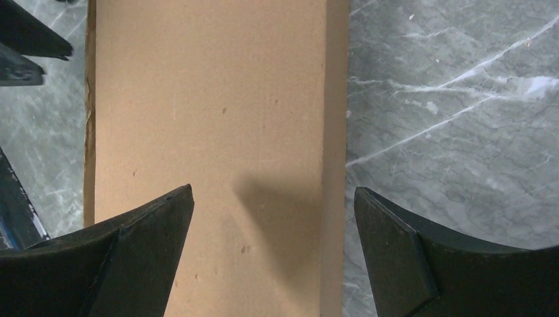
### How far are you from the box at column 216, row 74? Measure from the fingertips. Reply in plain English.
Around 0.082 m, I'd say.

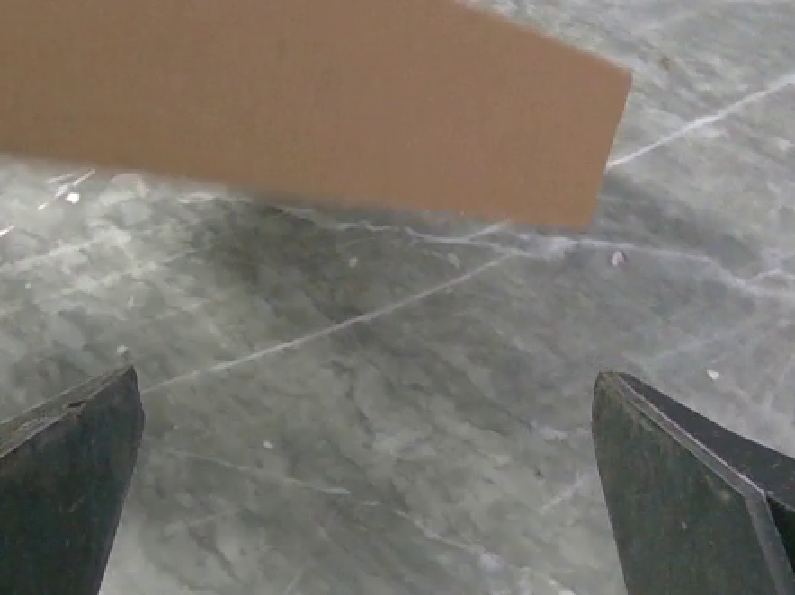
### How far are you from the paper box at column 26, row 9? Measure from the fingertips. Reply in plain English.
Around 0.092 m, I'd say.

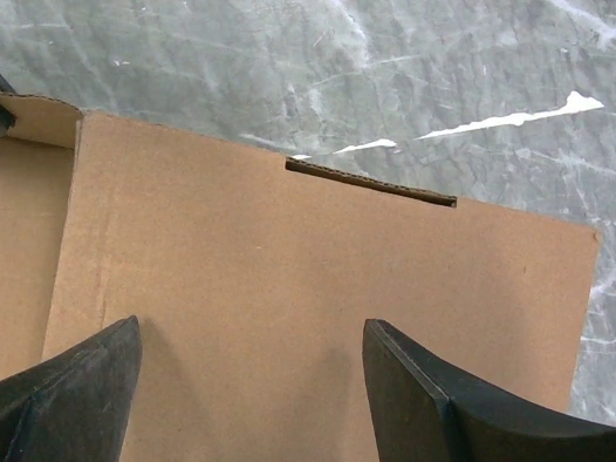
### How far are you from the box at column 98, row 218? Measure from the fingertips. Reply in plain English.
Around 0.055 m, I'd say.

